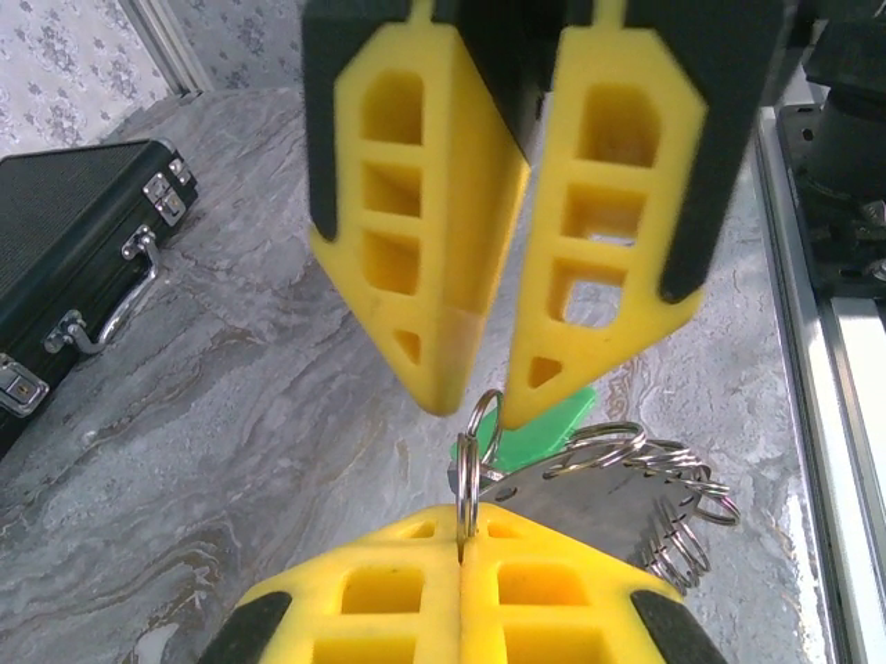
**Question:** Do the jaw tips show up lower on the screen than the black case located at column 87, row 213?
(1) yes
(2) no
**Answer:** 1

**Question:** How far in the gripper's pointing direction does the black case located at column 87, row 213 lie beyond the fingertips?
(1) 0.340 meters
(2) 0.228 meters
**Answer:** 1

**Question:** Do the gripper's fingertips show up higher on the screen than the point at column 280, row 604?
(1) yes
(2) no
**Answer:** 1

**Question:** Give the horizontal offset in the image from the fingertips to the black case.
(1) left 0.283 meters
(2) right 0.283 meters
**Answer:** 1

